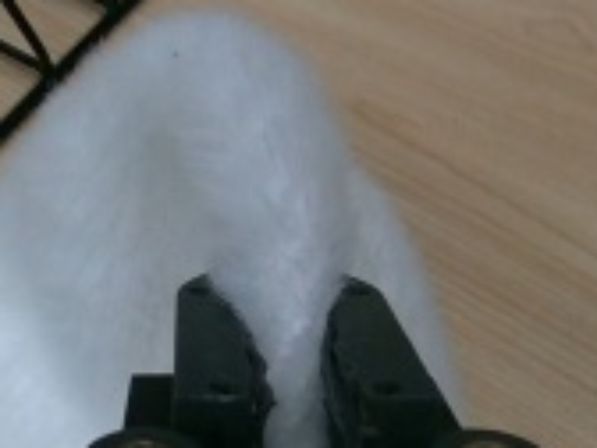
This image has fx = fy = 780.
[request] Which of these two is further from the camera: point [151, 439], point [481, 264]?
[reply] point [481, 264]
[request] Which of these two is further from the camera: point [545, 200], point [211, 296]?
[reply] point [545, 200]
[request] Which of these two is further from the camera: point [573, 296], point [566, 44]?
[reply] point [566, 44]
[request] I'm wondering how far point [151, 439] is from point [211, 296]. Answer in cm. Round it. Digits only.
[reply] 4
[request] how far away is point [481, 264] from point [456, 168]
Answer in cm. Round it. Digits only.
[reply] 3
